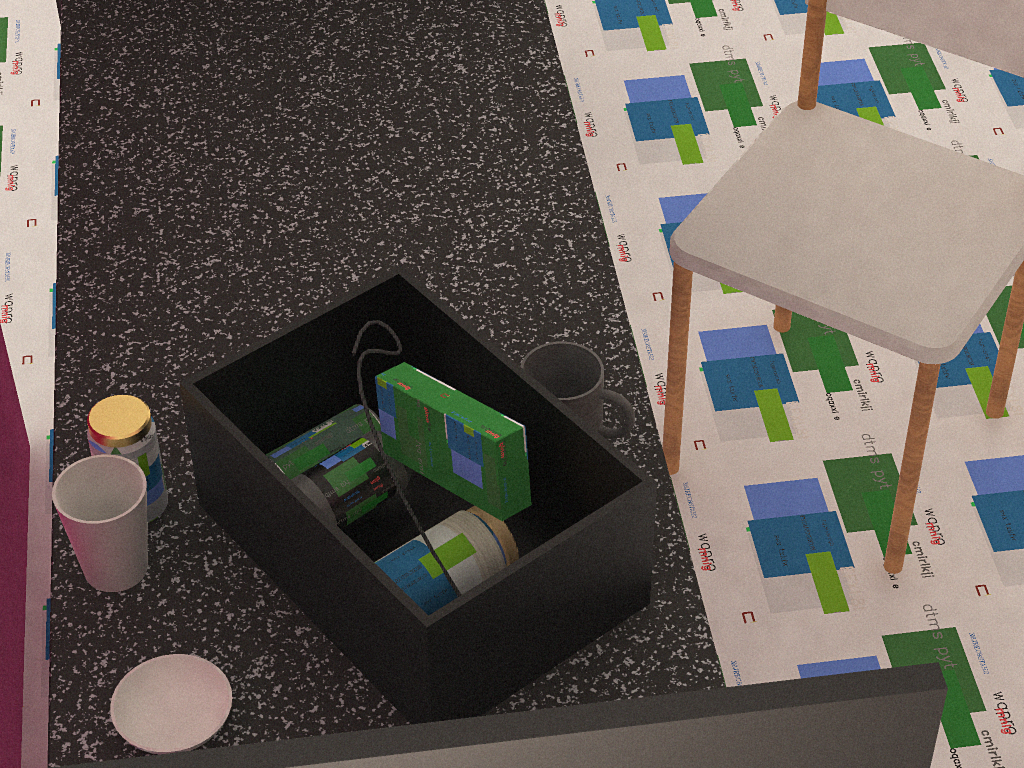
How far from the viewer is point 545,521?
209.4 cm

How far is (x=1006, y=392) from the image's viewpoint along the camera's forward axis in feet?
11.001

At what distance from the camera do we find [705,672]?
1.964 meters

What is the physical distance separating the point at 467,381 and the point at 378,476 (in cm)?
13.9

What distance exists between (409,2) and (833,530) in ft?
3.487

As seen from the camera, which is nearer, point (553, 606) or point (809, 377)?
point (553, 606)

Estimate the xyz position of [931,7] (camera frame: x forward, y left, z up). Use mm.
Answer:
(2989, -589, 528)

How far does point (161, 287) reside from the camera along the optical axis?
2347 mm

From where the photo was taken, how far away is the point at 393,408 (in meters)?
1.987

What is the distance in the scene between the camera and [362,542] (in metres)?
2.076

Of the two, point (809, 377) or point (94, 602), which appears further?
point (809, 377)

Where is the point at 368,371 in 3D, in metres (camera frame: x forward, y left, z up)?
(2.160, 0.146, 0.013)

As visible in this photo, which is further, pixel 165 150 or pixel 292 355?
pixel 165 150

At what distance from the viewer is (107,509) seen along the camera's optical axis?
2048mm

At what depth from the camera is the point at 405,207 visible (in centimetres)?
244.2

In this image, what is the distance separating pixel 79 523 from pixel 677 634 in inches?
22.18

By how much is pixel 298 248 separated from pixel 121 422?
0.437 meters

